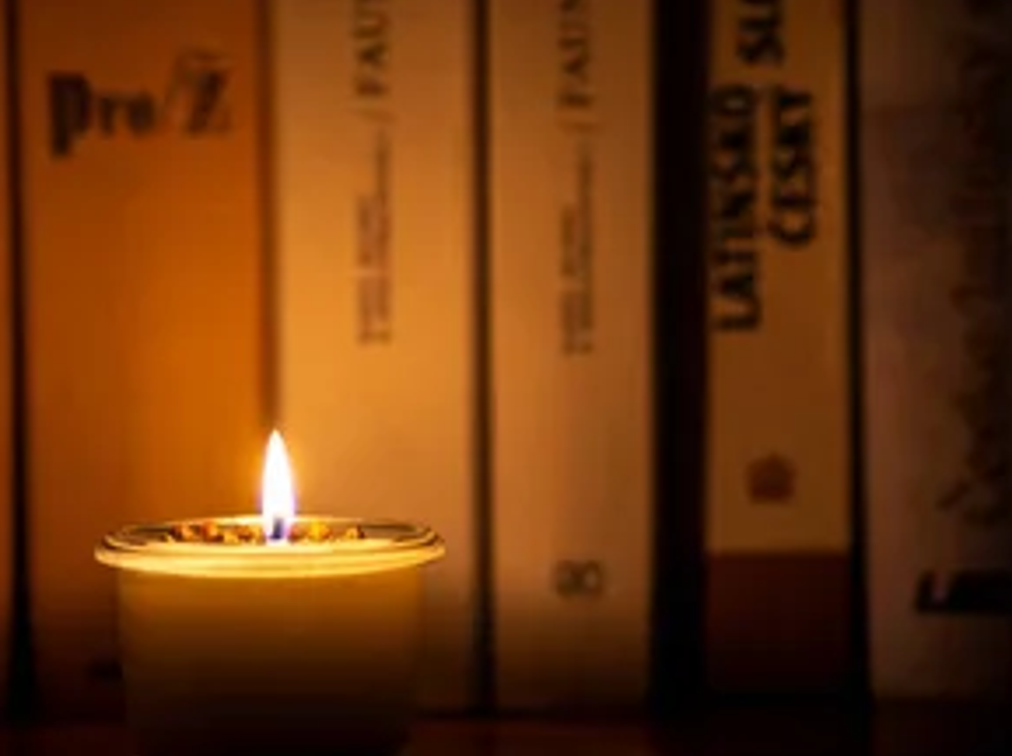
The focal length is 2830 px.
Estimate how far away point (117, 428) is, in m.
0.603
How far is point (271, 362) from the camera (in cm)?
59.8
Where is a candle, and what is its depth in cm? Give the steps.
Pixel: (271, 638)
Opposite edges: (124, 663), (418, 617)
Span in the image = sqrt((418 - 124)^2 + (663 - 617)^2) = 298 px
Real span: about 5.7 cm
Depth = focal length * real span / span in the image = 2830 * 5.7 / 298 = 54.1 cm
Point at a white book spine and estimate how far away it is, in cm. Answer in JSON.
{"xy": [138, 148], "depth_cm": 60.4}
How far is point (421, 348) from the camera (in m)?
0.595
